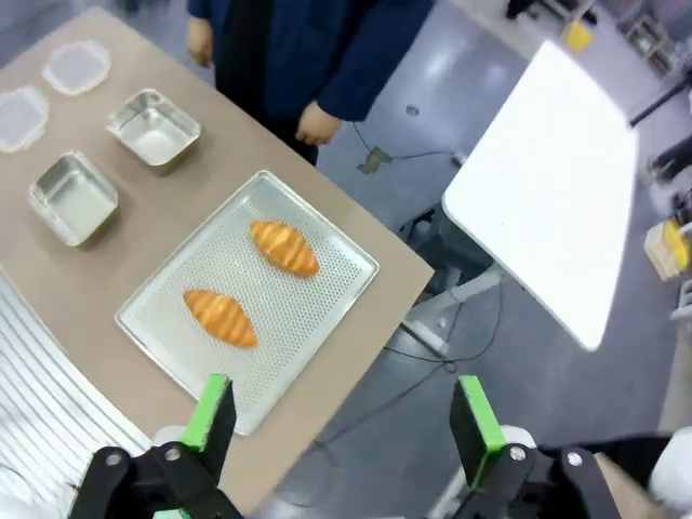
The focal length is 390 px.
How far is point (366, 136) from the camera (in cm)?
197.5
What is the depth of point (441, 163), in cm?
206.1
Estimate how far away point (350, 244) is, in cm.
75.5
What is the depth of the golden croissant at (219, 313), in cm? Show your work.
Physical size ≈ 12.0 cm
Opposite edges: (200, 290), (246, 346)
Size in the image = √((246 - 200)² + (346 - 290)²) = 72 px
Distance from the camera = focal length · physical size / size in the image = 390 · 12.0 / 72 = 65.0 cm
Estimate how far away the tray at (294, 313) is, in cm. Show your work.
Physical size ≈ 30.5 cm
Opposite edges: (184, 243), (314, 353)
Size in the image = √((314 - 184)² + (353 - 243)²) = 170 px
Distance from the camera = focal length · physical size / size in the image = 390 · 30.5 / 170 = 70.0 cm
